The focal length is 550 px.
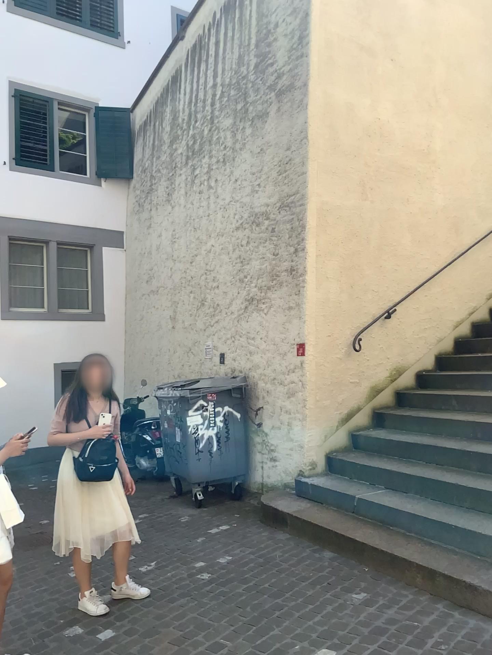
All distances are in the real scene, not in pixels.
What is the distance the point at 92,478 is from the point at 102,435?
0.29m

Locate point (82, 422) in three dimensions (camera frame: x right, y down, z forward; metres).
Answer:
(-1.06, 0.62, 3.51)

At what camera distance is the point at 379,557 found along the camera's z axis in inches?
147

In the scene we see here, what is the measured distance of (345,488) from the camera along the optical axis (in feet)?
14.9

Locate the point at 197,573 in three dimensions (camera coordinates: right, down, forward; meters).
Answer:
(-0.35, 1.75, 3.85)

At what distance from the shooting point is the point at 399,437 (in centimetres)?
492

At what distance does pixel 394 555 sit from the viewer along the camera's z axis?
11.7 feet

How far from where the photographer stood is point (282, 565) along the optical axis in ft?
12.6

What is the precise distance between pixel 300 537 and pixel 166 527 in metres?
1.33

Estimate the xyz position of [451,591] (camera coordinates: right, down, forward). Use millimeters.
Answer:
(1178, 1535, 3162)

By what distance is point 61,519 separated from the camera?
3389 millimetres

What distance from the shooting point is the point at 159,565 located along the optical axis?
13.3 ft

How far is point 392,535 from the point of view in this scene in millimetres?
3799

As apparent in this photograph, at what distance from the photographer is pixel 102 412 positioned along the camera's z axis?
11.7 feet
